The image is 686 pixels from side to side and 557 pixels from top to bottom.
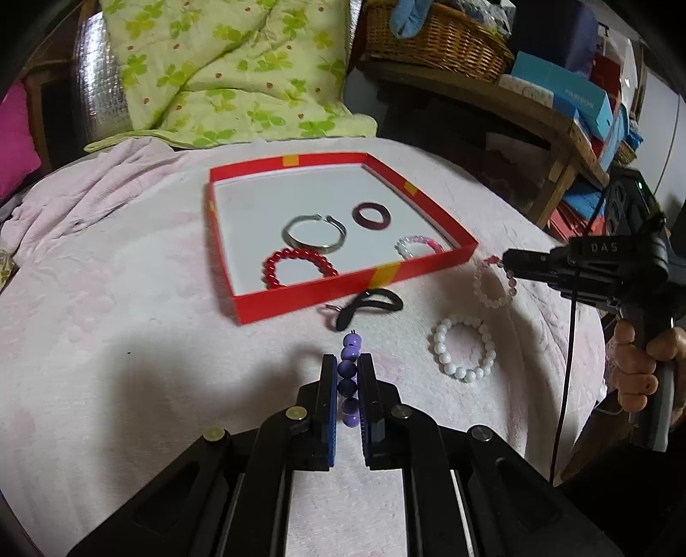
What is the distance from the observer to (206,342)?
0.599ft

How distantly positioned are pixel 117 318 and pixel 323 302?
0.198 metres

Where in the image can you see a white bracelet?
(462, 353)

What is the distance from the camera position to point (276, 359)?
0.597 ft

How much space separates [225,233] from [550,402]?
1.238 feet

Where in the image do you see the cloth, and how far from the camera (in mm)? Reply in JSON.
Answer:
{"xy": [129, 364], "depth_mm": 154}

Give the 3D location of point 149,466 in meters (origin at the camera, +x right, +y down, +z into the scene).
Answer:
(-0.128, 0.115, 0.110)

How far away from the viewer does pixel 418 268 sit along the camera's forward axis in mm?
244

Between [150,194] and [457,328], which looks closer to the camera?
[457,328]

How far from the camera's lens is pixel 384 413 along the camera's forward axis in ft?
0.260

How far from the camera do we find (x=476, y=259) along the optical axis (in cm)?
30.4

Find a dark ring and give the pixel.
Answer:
(371, 215)

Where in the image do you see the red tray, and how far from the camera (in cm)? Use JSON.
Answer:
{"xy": [300, 301], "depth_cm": 20.2}

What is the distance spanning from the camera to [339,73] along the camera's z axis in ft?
2.162

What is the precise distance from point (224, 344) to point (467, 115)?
41.90 inches

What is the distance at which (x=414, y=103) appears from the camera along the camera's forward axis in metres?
0.905

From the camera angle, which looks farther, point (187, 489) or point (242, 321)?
point (242, 321)

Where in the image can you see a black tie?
[368,301]

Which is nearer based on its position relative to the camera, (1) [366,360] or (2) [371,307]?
(1) [366,360]

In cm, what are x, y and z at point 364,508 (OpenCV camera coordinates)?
(1.3, 13.2, 12.2)

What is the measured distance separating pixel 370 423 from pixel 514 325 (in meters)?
0.236

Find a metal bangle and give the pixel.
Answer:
(314, 231)

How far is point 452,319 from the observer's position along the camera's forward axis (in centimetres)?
22.3
